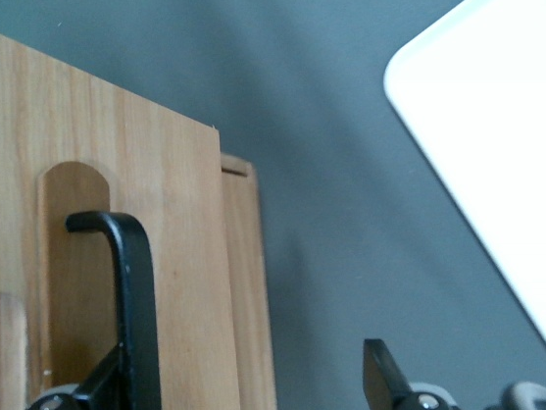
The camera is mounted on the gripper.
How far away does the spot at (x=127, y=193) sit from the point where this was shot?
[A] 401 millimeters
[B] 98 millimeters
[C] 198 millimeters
[C] 198 millimeters
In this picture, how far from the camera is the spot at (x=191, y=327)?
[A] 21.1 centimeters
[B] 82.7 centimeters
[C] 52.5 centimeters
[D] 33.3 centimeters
[A] 21.1 centimeters
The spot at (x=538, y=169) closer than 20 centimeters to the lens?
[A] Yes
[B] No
[B] No
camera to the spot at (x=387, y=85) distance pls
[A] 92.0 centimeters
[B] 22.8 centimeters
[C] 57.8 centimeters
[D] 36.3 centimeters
[D] 36.3 centimeters
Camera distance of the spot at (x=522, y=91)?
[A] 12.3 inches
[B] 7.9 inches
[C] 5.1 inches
[A] 12.3 inches
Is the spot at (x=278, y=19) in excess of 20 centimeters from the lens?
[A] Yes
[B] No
[A] Yes
